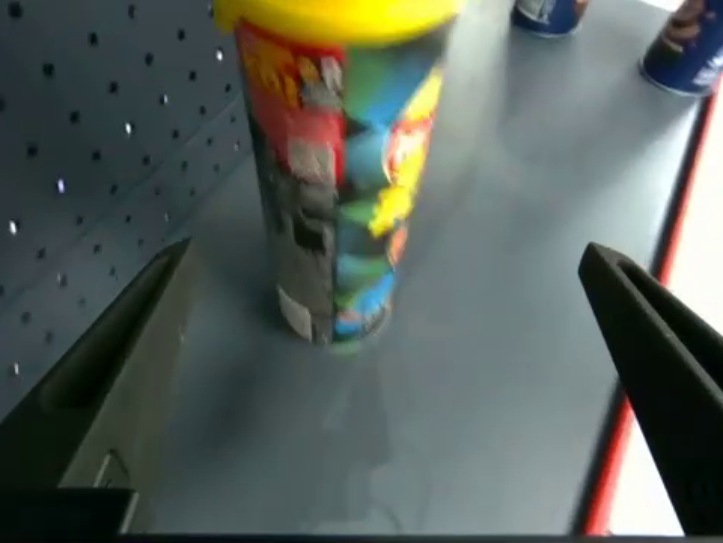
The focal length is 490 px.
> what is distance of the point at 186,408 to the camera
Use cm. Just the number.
28.5
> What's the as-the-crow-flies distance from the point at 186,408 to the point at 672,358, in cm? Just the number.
25.6
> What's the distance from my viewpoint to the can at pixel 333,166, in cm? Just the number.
17.3
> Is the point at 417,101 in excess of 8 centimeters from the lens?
Yes
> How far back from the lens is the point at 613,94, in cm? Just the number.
45.1
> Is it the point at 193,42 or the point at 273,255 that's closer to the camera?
point at 273,255
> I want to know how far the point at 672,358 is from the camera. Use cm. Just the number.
9.7
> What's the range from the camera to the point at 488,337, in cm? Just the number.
31.3
